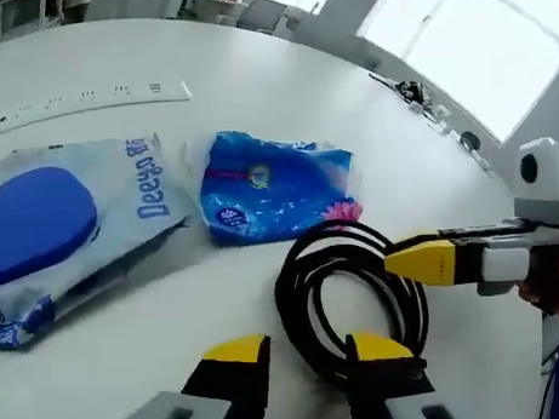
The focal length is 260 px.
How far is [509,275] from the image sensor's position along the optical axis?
91 mm

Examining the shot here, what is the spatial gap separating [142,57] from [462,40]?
2.304 m

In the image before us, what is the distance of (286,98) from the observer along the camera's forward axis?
361 millimetres

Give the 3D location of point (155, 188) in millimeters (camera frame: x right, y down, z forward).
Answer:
(-67, -12, 126)

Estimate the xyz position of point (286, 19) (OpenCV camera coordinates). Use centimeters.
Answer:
(1.1, -209.2, 224.6)

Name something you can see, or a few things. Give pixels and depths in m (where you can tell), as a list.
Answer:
- larger wipes pack [28, 227]
- blue tissue pack [278, 185]: 0.195 m
- white table [278, 68]: 0.472 m
- coiled black cable [352, 300]
- white power strip [84, 107]

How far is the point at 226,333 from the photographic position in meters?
0.117

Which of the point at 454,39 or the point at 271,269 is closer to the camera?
the point at 271,269

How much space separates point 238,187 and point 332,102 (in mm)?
346

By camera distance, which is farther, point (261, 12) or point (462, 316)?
point (261, 12)

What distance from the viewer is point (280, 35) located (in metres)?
2.357

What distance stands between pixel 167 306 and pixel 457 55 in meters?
2.399

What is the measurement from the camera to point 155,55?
12.91 inches

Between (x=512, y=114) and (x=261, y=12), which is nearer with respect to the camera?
(x=512, y=114)

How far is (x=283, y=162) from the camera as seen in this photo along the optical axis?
195 mm

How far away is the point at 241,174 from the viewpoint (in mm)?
177

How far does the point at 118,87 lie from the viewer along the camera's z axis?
230 millimetres

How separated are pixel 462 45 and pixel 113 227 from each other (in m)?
2.429
